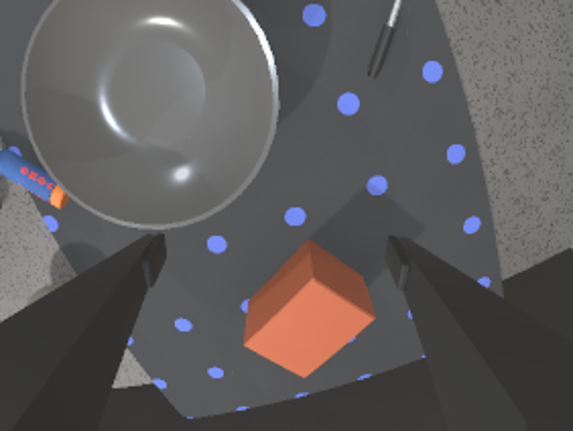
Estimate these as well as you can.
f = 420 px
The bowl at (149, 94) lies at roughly 0.239 m from the camera.
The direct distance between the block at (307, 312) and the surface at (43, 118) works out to 0.199 m.
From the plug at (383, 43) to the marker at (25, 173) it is 0.250 m.
